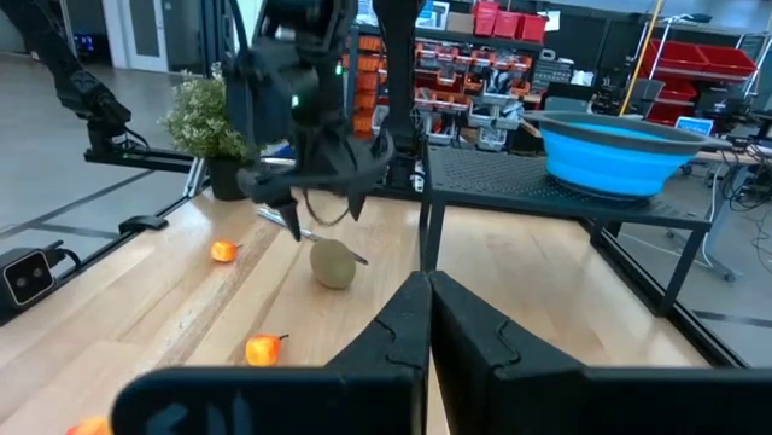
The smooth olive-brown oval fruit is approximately 0.053m in width.
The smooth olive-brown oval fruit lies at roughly 0.466m from the camera.
